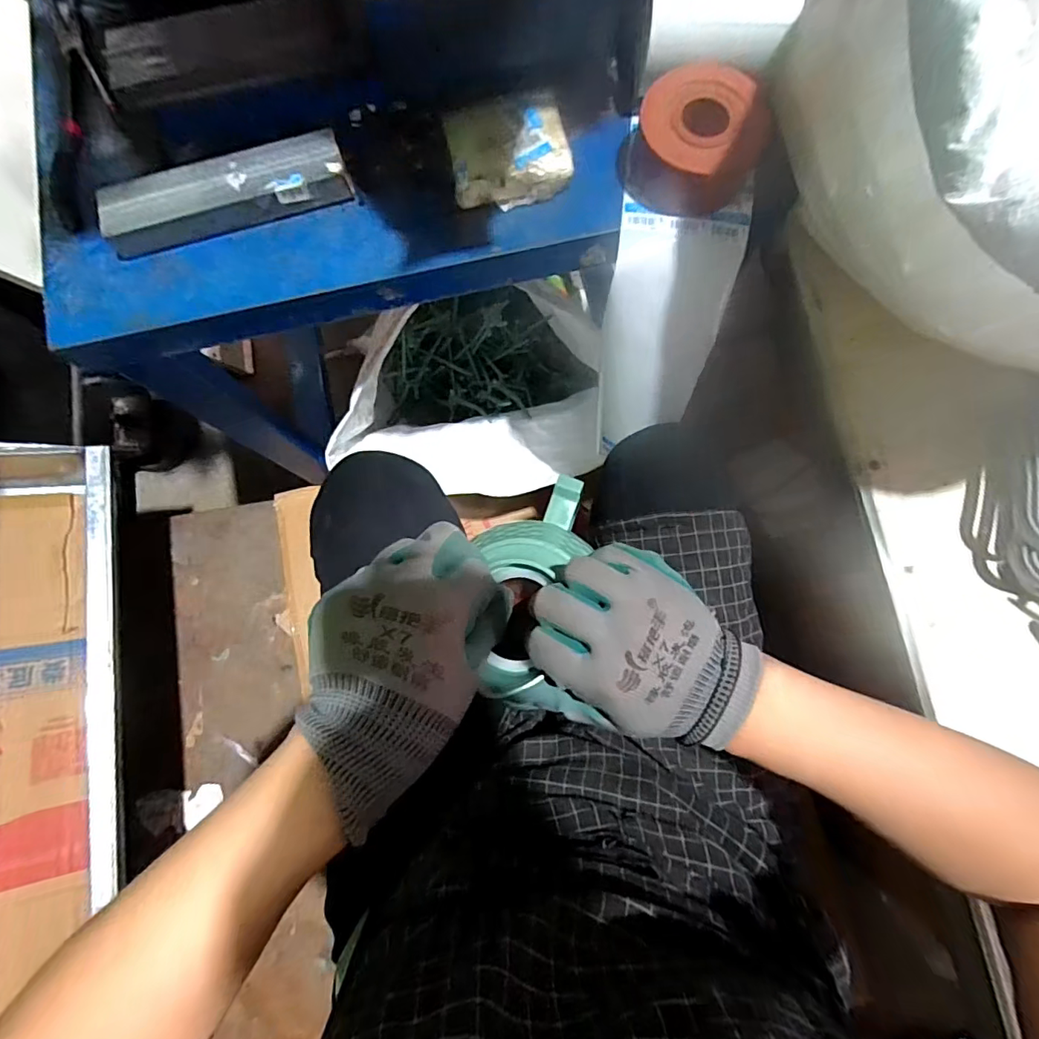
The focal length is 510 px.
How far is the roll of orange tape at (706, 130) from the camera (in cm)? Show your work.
Endpoints: (701, 61), (700, 217)
Physical size ≈ 12.8 cm
Size in the image = √((701 - 700)² + (217 - 61)²) = 156 px
Depth = focal length · physical size / size in the image = 510 · 12.8 / 156 = 41.8 cm
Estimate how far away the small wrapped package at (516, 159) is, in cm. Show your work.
Endpoints: (451, 166), (569, 140)
Physical size ≈ 10.2 cm
Size in the image = √((569 - 451)² + (166 - 140)²) = 121 px
Depth = focal length · physical size / size in the image = 510 · 10.2 / 121 = 43.0 cm
